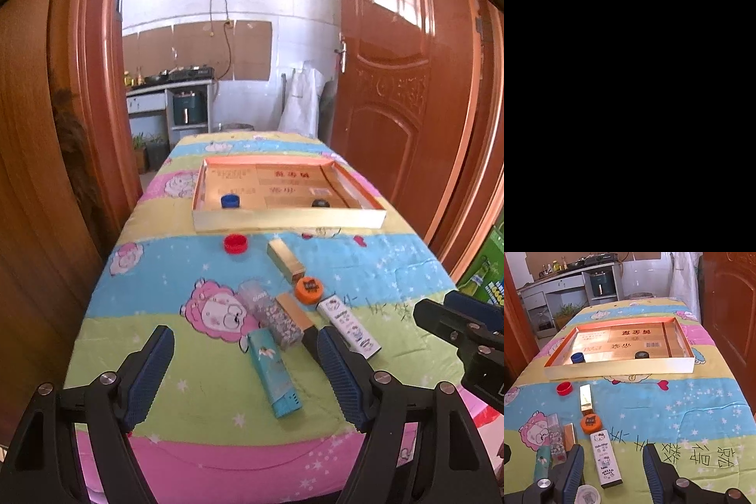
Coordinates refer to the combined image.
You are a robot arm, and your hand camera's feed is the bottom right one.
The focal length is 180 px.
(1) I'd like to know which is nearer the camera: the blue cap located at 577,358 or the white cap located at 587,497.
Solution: white cap
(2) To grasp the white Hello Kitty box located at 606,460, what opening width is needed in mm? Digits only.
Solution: 25
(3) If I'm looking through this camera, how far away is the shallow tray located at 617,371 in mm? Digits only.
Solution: 330
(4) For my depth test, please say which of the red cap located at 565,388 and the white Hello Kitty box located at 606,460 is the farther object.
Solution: red cap
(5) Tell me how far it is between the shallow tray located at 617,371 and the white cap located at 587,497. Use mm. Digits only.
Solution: 226
